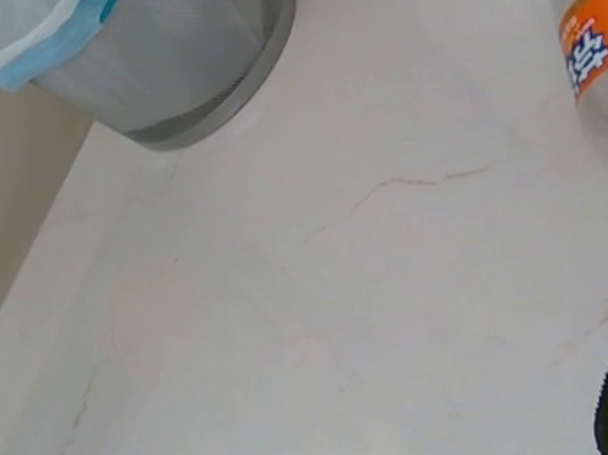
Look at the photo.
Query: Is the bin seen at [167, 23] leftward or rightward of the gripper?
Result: Left.
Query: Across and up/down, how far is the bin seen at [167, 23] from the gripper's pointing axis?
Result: Left: 0.067 m, down: 0.077 m.
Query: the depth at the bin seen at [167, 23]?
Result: 0.510 m.
